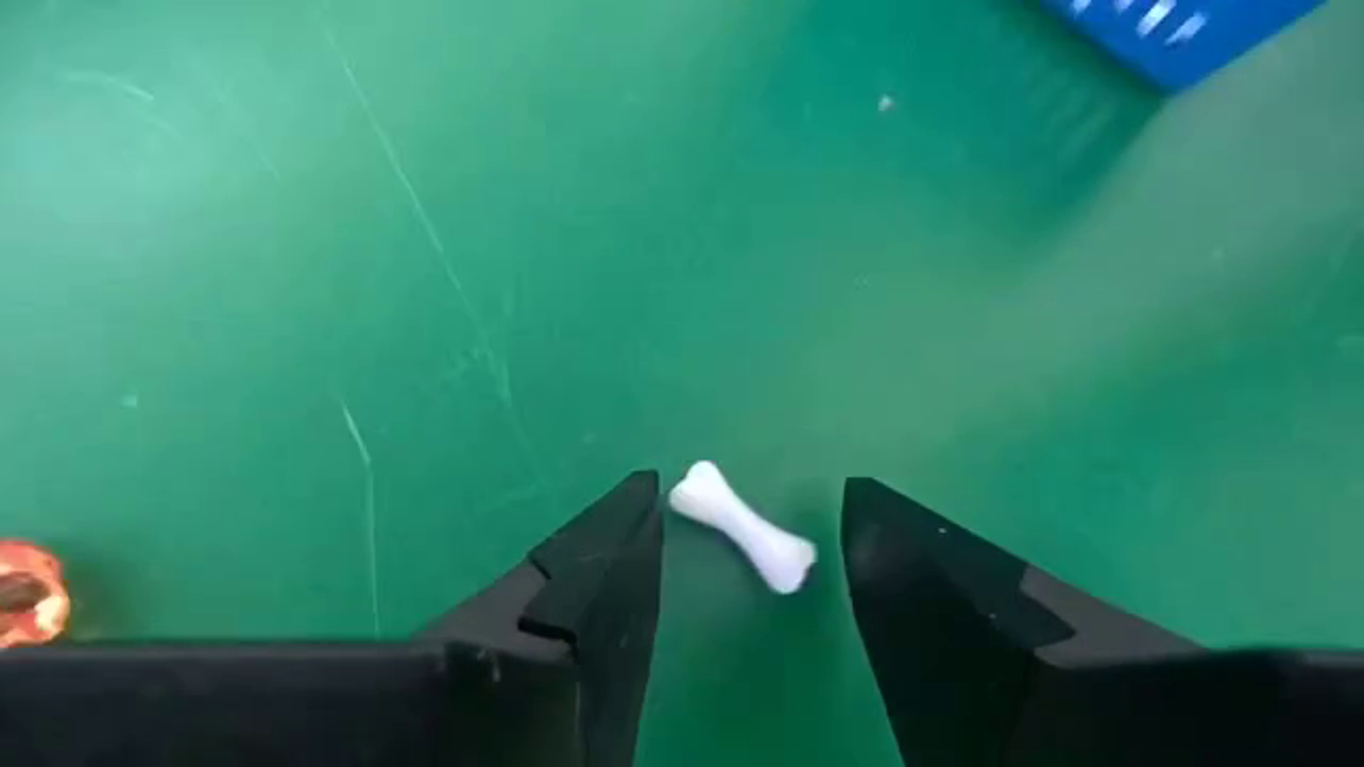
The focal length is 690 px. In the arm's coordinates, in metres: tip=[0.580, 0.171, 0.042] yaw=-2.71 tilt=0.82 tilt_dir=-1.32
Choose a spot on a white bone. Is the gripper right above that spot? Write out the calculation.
White bone: pixel (704, 499)
Going straight down, the gripper lands at: (742, 518)
Offset right in the picture ≈ -0.006 m
Offset up in the picture ≈ 0.003 m
Picture right, in the arm's axes = (cos(yaw), sin(yaw)) = (cos(-2.71), sin(-2.71)) = (-0.908, -0.418)
Picture up, in the arm's axes = (-sin(yaw), cos(yaw)) = (0.418, -0.908)
Move = offset right × picture right + offset up × picture up = -0.006 × (-0.908, -0.418) + 0.003 × (0.418, -0.908) = (0.007, 0.000) m
Goal = tip + move = (0.580, 0.171) + (0.007, 0.000) = (0.587, 0.171) m
Distance to move = √(0.007² + 0.000²) = 0.007 m
Lined up (within 0.02 m)? 0.007 < 0.02, so yes
